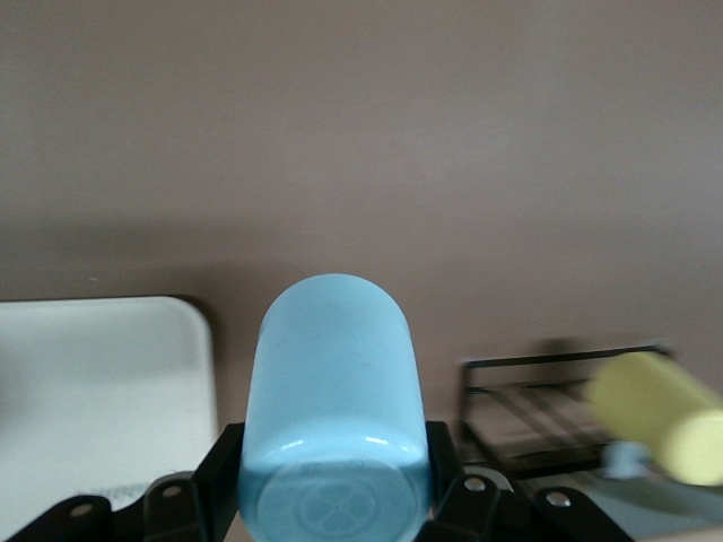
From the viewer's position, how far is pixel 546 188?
1.280 feet

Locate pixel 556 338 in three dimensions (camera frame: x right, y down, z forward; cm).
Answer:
(18.6, 6.0, 42.3)

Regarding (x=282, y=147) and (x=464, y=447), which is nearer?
(x=282, y=147)

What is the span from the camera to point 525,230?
394 millimetres

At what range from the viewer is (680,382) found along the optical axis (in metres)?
0.331

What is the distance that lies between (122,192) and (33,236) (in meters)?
0.070

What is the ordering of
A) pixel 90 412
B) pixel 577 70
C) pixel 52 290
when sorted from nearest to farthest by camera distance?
pixel 52 290 < pixel 90 412 < pixel 577 70

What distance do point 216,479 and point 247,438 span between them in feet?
0.054

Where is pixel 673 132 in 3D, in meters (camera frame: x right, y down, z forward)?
(0.289, -0.134, 0.406)

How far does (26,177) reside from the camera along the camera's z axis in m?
0.306

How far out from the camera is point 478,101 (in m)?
0.362

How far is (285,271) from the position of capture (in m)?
0.357

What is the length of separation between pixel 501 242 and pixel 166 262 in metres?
0.281

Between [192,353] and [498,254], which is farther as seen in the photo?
[498,254]

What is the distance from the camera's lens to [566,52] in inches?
14.53

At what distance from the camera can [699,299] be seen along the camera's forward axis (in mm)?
451

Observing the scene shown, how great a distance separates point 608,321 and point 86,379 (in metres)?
0.470

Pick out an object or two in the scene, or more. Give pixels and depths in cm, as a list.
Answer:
- tray [102, 395]: 34.4 cm
- yellow cup [661, 419]: 31.5 cm
- blue cup [333, 424]: 11.2 cm
